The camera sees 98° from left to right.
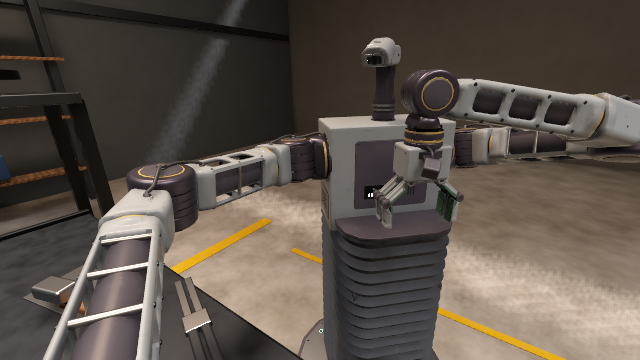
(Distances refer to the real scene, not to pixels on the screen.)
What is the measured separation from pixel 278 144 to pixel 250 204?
2.68m

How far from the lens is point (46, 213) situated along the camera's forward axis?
315.7 centimetres

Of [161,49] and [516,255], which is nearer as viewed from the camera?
[516,255]

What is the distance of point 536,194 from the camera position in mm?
3352

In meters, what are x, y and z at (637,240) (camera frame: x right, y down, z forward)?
(2.703, 0.515, 2.391)

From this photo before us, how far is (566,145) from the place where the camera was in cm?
57.4

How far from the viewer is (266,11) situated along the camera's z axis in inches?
233.76

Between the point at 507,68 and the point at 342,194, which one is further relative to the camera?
the point at 507,68

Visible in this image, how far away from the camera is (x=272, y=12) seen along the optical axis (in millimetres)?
6071

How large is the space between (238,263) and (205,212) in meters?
1.11

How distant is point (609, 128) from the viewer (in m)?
0.44

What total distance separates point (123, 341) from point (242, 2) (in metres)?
6.46

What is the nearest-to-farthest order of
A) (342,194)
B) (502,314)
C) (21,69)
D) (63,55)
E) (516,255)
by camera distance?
(342,194) < (502,314) < (516,255) < (21,69) < (63,55)

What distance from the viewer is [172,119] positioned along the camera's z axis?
15.594 ft

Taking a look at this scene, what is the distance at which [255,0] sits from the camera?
18.593 ft

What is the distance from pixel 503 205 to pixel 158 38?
531.2 centimetres

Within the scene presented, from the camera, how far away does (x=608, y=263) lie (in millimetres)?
2112

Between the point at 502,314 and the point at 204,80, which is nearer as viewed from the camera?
the point at 502,314

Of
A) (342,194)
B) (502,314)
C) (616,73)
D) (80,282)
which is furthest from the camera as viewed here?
(616,73)

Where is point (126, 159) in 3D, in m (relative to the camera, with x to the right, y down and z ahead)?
(-2.961, -0.314, 4.299)

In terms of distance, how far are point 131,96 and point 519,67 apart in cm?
603.4

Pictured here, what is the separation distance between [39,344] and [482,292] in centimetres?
213.0

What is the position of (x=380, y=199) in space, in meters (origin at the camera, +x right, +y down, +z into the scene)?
(0.107, 0.034, 0.495)
